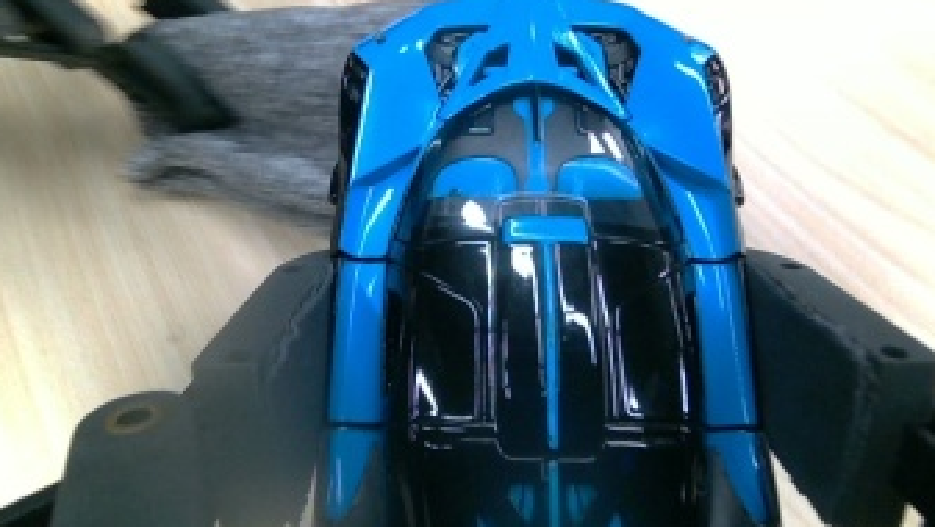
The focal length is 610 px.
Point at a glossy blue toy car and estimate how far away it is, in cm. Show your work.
Position in the image: (547, 456)
Edge pixels: (337, 281), (742, 281)
Size in the image = 742 - 337 = 405 px
True size ≈ 5.4 cm
Distance = focal length × true size / size in the image = 610 × 5.4 / 405 = 8.1 cm
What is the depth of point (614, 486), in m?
0.074
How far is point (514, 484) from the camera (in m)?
0.074
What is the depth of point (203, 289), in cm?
19.6
